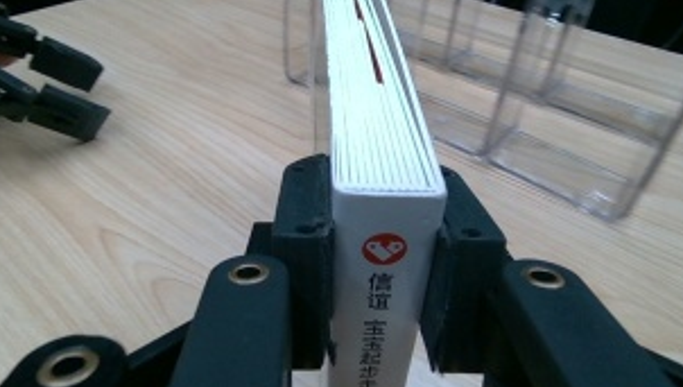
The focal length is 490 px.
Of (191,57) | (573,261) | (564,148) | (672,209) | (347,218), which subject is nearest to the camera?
(347,218)

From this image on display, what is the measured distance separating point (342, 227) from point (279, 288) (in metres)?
0.01

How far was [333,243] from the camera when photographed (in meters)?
0.08

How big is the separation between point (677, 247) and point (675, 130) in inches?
2.54

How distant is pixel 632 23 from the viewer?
157.5cm

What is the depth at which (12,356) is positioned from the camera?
0.607 ft

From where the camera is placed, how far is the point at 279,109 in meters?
0.34

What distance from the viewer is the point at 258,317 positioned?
62 millimetres

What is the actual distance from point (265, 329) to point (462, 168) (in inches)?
9.79

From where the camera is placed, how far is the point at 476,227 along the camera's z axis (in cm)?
7.8

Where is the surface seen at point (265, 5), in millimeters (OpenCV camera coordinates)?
(-78, -192, 495)

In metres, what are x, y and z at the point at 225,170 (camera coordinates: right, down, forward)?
(-0.067, -0.013, 0.280)

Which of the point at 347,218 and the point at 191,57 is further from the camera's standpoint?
the point at 191,57

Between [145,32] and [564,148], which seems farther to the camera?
[145,32]

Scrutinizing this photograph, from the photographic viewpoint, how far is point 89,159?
0.28 meters

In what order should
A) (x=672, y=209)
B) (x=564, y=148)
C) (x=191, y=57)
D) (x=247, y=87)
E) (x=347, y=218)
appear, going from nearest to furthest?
(x=347, y=218) < (x=672, y=209) < (x=564, y=148) < (x=247, y=87) < (x=191, y=57)

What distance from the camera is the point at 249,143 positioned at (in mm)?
303

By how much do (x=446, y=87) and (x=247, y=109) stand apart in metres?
0.15

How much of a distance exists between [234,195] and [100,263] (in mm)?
74

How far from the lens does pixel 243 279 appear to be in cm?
7.0

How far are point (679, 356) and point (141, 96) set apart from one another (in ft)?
1.11

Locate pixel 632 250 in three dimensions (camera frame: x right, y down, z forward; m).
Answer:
(0.144, 0.028, 0.247)

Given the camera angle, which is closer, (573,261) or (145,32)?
(573,261)
